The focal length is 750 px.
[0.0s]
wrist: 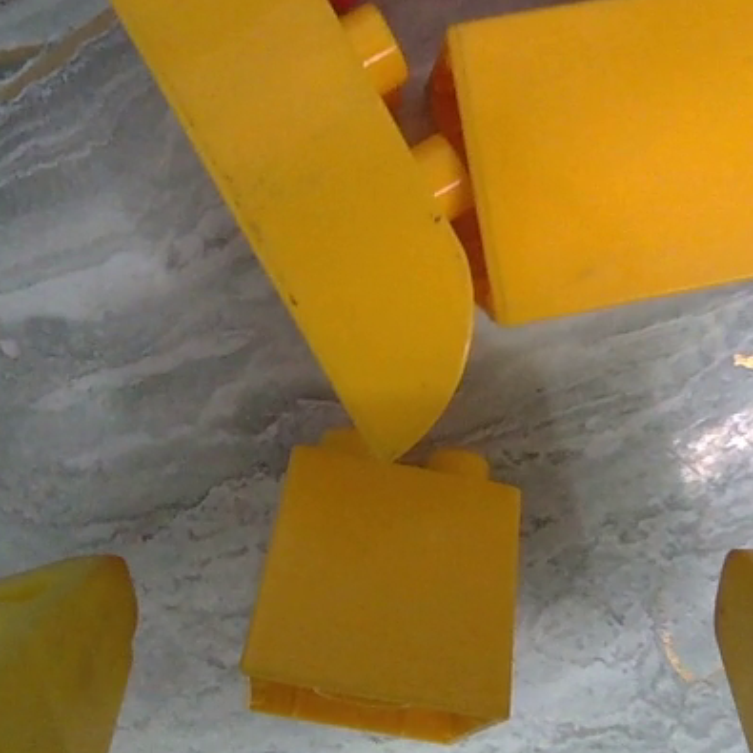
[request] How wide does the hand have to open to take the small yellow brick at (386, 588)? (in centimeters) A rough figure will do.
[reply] A grasp on the small yellow brick at (386, 588) requires a jaw opening of about 3 centimeters.
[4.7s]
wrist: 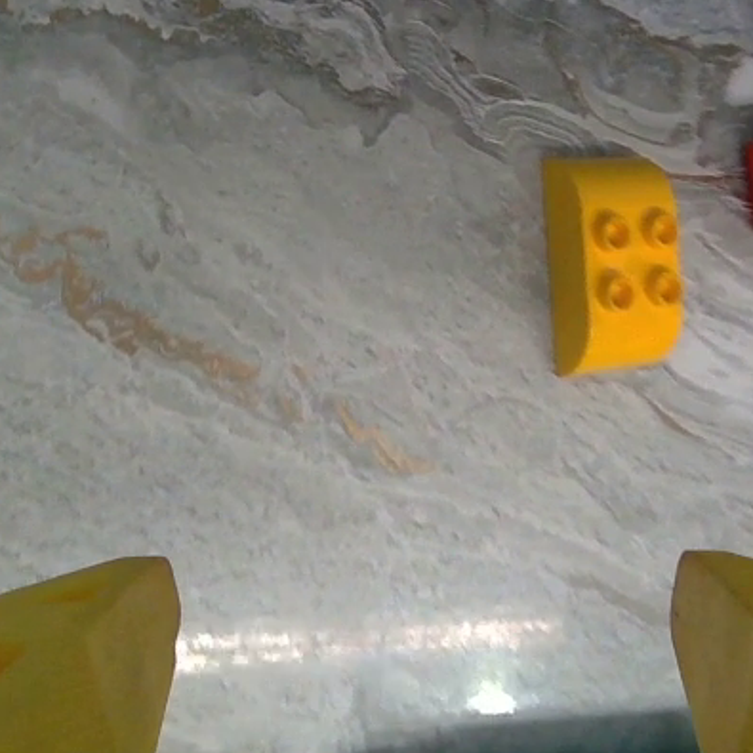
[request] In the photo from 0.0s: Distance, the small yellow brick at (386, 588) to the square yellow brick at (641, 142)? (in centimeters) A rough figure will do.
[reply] The real-world distance between the small yellow brick at (386, 588) and the square yellow brick at (641, 142) is approximately 6 centimeters.
